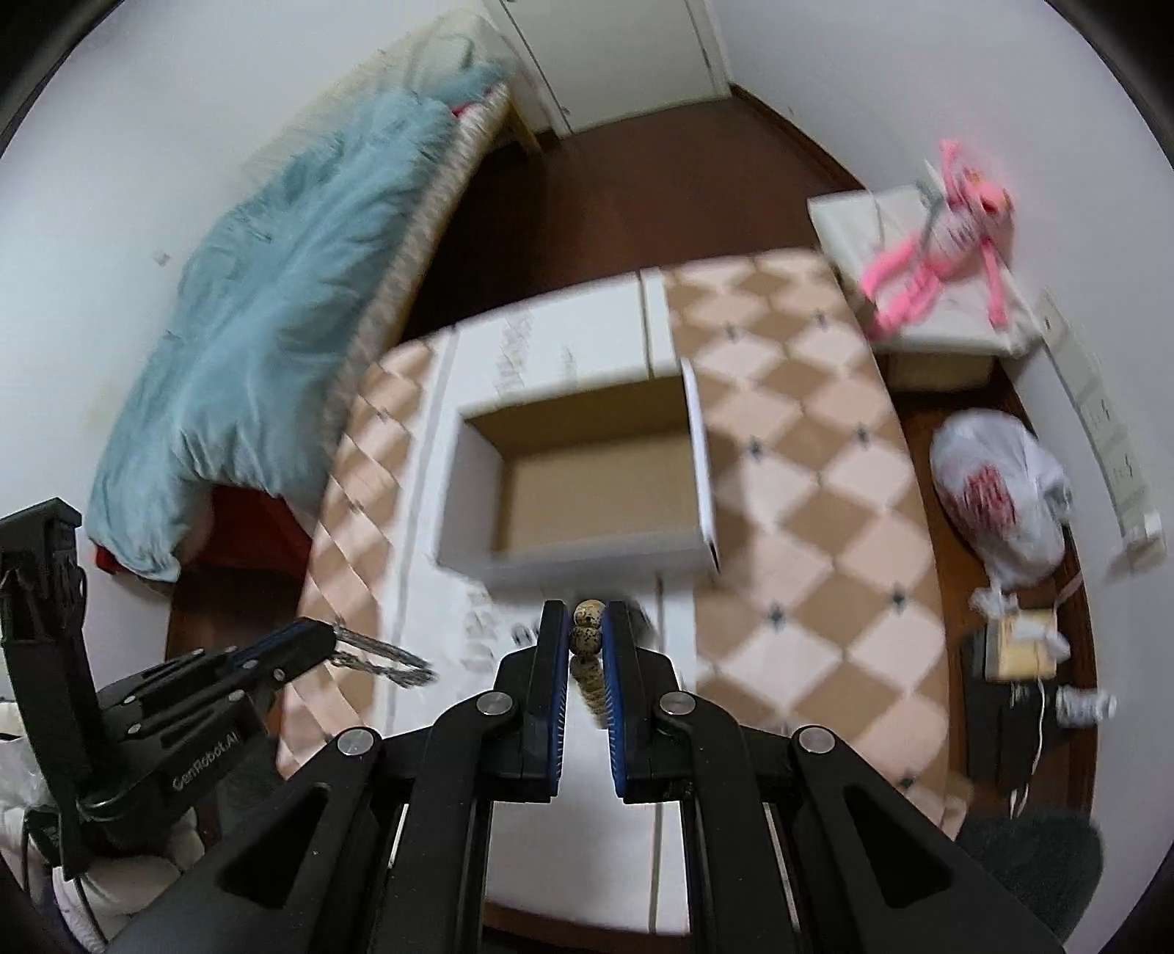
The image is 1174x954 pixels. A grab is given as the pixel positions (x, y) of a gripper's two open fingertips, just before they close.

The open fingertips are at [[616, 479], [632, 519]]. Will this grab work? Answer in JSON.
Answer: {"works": false, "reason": "misses"}

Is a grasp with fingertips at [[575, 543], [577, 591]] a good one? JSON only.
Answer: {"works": true}

